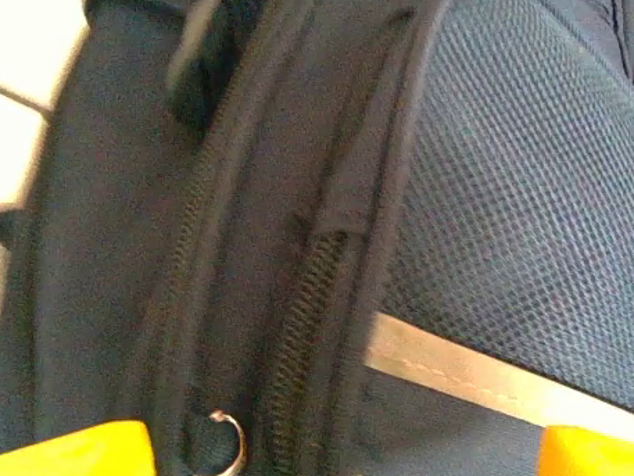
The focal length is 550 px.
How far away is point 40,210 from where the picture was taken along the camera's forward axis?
0.172 meters

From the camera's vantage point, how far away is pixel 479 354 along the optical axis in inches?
4.21

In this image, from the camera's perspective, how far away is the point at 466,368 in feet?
0.347

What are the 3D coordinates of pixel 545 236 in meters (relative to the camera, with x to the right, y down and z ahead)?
(0.049, 0.000, 0.116)

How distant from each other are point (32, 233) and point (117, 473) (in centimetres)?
11.2

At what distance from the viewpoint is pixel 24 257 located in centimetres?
17.0

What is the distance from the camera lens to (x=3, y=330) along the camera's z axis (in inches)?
6.52

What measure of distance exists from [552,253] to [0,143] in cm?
17.5

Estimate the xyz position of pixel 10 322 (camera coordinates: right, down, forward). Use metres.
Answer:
(-0.092, 0.025, 0.166)

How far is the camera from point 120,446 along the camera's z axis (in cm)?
8.3

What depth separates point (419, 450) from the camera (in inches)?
4.15

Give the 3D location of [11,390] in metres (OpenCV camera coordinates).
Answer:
(-0.090, 0.045, 0.164)

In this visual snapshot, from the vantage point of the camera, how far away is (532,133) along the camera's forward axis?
0.121m

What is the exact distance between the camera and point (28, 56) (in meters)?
0.195
